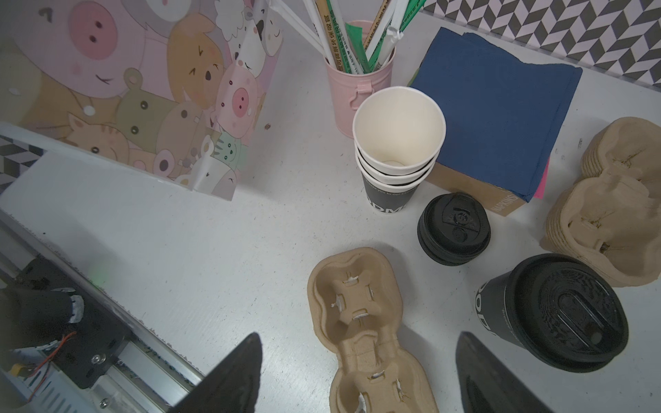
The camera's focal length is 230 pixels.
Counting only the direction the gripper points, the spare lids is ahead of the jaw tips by 187 mm.
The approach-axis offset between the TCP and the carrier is 140 mm.
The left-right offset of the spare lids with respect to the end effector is 131 mm to the right.
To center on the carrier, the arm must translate right.
